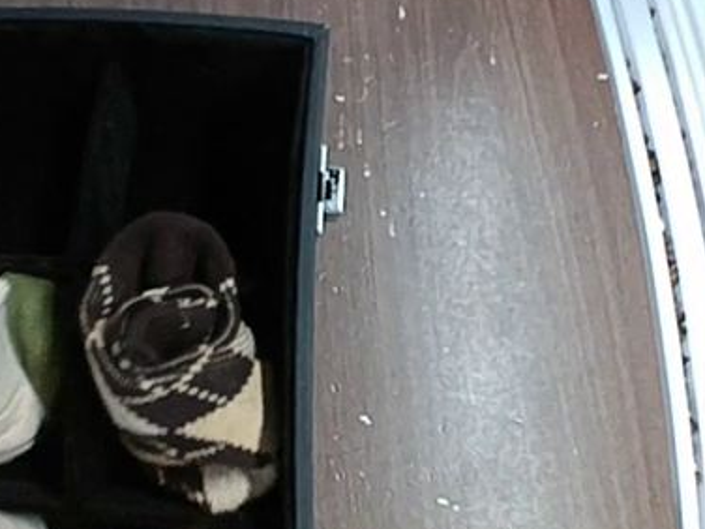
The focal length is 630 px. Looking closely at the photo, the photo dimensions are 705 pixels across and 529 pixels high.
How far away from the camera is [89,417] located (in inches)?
8.29

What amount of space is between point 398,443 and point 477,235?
104 mm

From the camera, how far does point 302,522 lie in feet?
0.615

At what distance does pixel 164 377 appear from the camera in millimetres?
178

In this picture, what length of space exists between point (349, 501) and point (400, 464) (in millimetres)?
28

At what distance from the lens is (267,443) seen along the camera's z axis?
0.666ft

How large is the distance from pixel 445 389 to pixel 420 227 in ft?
0.246

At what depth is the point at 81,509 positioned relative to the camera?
0.649ft

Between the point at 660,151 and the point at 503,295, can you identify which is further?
the point at 660,151

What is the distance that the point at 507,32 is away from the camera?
12.83 inches

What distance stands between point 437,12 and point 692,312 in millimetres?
215

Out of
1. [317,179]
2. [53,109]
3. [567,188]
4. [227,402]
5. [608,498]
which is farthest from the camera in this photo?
[567,188]

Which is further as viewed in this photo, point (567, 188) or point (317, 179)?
point (567, 188)

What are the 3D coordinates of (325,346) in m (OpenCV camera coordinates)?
(-0.012, 0.035, 0.274)

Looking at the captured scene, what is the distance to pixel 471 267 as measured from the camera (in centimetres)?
29.2

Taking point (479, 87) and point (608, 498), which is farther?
point (479, 87)

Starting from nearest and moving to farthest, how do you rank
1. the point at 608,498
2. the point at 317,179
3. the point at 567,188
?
1. the point at 317,179
2. the point at 608,498
3. the point at 567,188

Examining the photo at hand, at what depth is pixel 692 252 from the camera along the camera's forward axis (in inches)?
12.36

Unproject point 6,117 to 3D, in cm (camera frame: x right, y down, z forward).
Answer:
(-15.9, -6.6, 25.5)

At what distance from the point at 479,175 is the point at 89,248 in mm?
183

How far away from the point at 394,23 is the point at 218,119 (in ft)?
0.373

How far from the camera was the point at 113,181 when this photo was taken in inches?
9.74

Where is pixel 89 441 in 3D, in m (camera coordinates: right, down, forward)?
(-0.096, 0.062, 0.209)
